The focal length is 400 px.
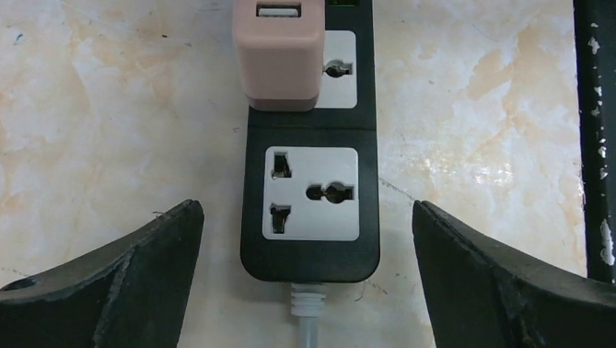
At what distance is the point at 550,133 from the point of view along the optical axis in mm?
181

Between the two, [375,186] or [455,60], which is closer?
[375,186]

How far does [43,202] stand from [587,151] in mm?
243

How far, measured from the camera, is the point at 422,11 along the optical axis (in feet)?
0.64

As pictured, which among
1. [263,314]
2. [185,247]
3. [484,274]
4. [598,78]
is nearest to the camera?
[484,274]

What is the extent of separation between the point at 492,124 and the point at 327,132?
8.5 cm

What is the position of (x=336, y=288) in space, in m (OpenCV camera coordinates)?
(0.012, 0.047, 0.164)

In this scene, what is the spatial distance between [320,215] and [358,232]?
1.4 centimetres

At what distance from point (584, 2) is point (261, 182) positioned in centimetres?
18.9

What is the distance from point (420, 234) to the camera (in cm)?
14.0

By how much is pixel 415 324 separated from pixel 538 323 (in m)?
0.10

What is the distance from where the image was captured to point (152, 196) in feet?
0.57

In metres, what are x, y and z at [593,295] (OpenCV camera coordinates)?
(0.049, 0.021, 0.068)

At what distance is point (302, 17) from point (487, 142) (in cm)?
11.4

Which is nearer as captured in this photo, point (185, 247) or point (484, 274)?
point (484, 274)

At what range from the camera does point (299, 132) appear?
14.7cm

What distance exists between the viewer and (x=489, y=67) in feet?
0.62

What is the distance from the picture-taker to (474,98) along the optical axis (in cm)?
18.5

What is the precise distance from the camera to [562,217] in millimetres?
172

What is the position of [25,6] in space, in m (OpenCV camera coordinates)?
(-0.143, -0.085, 0.195)

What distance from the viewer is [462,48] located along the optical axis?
191mm

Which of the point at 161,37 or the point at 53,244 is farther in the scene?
the point at 161,37

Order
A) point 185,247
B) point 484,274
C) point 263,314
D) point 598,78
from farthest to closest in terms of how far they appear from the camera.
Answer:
point 598,78 → point 263,314 → point 185,247 → point 484,274
